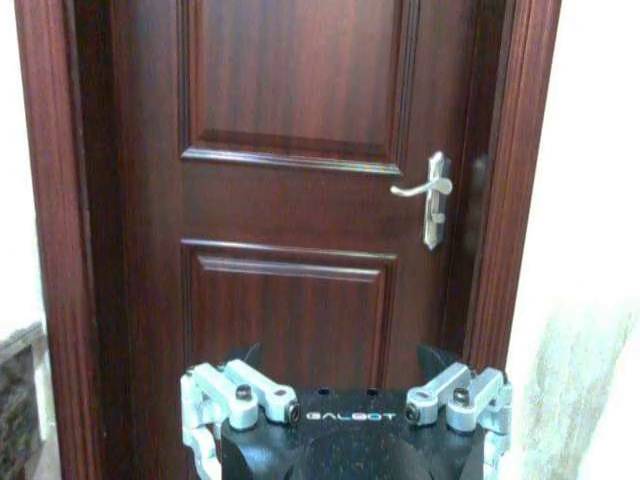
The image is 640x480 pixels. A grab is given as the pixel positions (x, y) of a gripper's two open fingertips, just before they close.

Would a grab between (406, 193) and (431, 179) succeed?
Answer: No

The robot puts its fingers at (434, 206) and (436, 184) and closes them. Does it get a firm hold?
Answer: No

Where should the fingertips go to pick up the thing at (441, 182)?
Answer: [[417, 176], [417, 197]]

